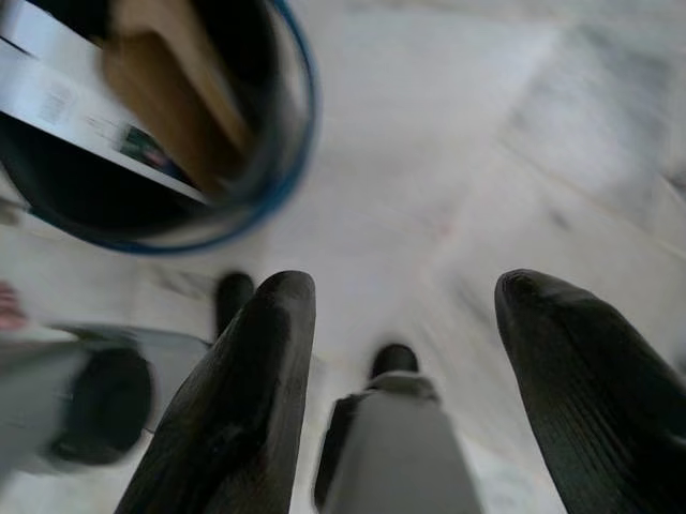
Please report the distance between the lens and the point at (258,354).
(a) 6 centimeters (b) 11 centimeters (c) 4 centimeters
(a)
Could you work out the distance between the point at (258,354) and the point at (487,245)?
(a) 62 centimeters (b) 43 centimeters
(a)
What's the camera depth reading for the point at (54,354)?
(a) 101 centimeters (b) 55 centimeters (c) 30 centimeters
(c)
